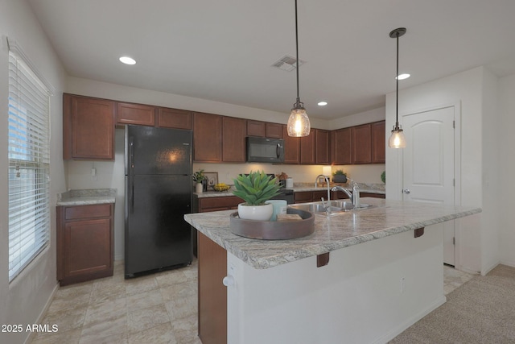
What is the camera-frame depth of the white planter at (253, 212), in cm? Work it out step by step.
Edges: (237, 211), (272, 212)
Physical size across the line of sight: about 16.9 cm
Size in the image = sqrt((272 - 237)^2 + (212 - 211)^2) = 35 px
Focal length: about 240 px
Depth = focal length * physical size / size in the image = 240 * 16.9 / 35 = 115.9 cm
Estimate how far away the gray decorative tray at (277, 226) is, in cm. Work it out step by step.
Edges: (230, 228), (314, 221)
Physical size across the line of sight: about 37.9 cm
Size in the image = sqrt((314 - 230)^2 + (228 - 221)^2) = 84 px
Depth = focal length * physical size / size in the image = 240 * 37.9 / 84 = 108.3 cm
